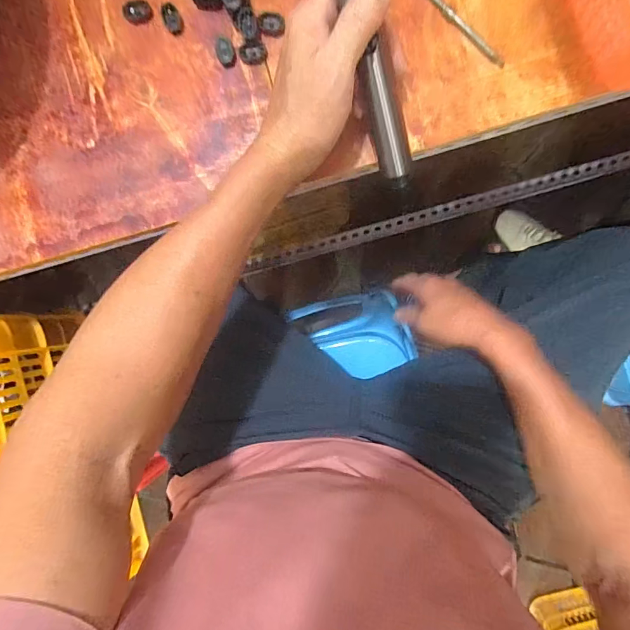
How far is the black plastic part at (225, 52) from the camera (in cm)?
32.9
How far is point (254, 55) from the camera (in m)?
0.33
